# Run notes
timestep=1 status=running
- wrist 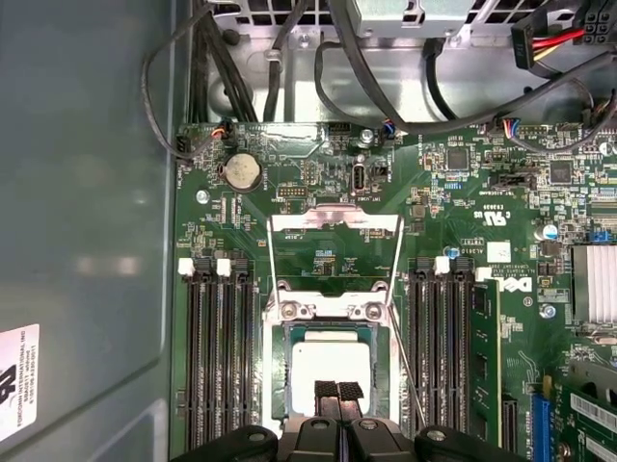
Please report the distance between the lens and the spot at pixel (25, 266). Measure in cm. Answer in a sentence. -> From the viewpoint of this photo, the spot at pixel (25, 266) is 11 cm away.
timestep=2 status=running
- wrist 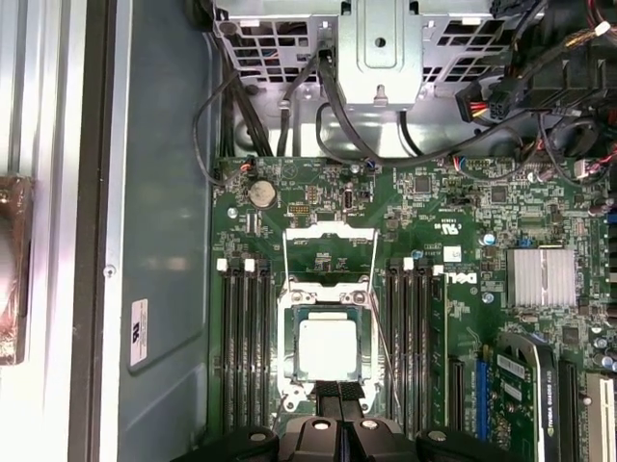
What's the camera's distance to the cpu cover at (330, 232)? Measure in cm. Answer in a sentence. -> The cpu cover at (330, 232) is at a depth of 29 cm.
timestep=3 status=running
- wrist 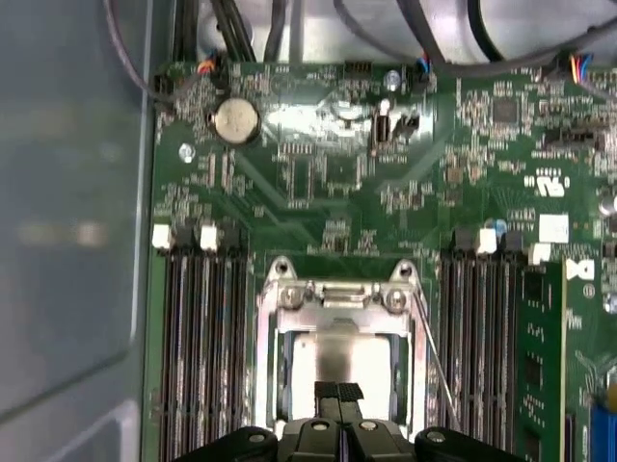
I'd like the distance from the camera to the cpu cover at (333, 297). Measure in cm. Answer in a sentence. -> Relative to the camera, the cpu cover at (333, 297) sits at a depth of 17 cm.
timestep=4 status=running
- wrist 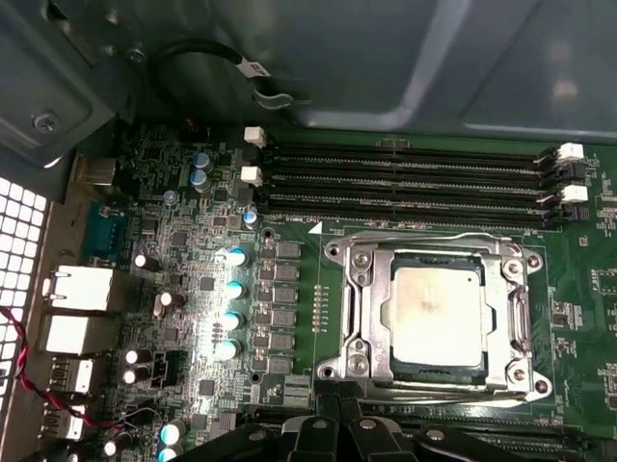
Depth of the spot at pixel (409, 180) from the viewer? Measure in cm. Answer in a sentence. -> Measured from the camera, the spot at pixel (409, 180) is 19 cm away.
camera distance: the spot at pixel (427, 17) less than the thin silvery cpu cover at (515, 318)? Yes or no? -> Yes
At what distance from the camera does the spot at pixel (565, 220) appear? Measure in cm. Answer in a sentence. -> The spot at pixel (565, 220) appears at a camera distance of 18 cm.
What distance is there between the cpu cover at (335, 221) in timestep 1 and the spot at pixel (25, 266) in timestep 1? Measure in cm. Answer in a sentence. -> Measured point to point, the cpu cover at (335, 221) in timestep 1 and the spot at pixel (25, 266) in timestep 1 are 15 cm apart.
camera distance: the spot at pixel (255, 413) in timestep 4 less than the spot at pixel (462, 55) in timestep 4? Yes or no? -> No
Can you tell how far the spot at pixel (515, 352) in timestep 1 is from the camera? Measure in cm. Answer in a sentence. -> The depth of the spot at pixel (515, 352) in timestep 1 is 21 cm.
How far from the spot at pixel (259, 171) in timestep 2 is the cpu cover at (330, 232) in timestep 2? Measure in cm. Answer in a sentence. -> Measured in 3D, the distance from the cpu cover at (330, 232) in timestep 2 to the spot at pixel (259, 171) in timestep 2 is 7 cm.
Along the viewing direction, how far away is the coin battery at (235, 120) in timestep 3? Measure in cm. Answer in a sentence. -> The range from the camera to the coin battery at (235, 120) in timestep 3 is 17 cm.
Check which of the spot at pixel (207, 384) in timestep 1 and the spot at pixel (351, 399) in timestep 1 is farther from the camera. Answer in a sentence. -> Between the spot at pixel (207, 384) in timestep 1 and the spot at pixel (351, 399) in timestep 1, the object deeper in the scene is the spot at pixel (207, 384) in timestep 1.
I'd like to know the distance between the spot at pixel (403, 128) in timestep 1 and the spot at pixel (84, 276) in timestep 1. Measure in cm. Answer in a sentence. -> distance from the spot at pixel (403, 128) in timestep 1 to the spot at pixel (84, 276) in timestep 1 is roughly 16 cm
